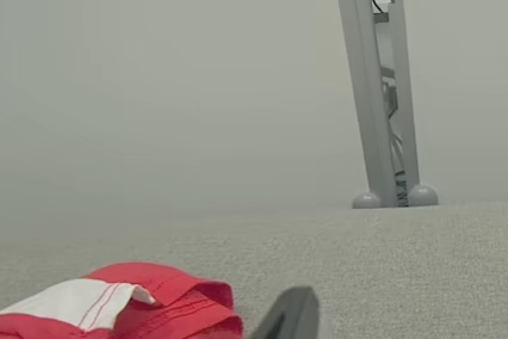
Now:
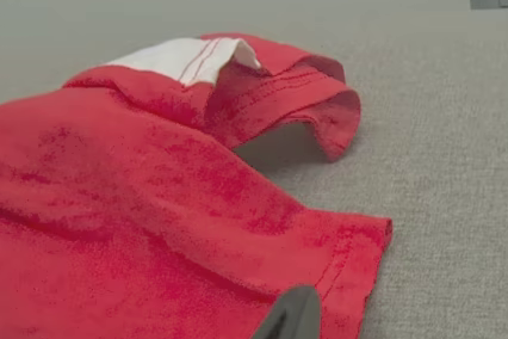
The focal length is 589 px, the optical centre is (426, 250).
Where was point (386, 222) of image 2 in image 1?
out of view
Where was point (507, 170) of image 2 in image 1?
out of view
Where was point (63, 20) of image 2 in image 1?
out of view
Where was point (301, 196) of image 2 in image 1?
out of view
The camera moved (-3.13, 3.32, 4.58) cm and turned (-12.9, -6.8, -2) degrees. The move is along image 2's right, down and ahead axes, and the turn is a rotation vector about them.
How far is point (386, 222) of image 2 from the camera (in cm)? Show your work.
Same point in image 1: out of view, so can't triangulate
Estimated depth ≈ 23.0 cm
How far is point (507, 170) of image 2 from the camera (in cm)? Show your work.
Same point in image 1: out of view, so can't triangulate
Estimated depth ≈ 25.5 cm
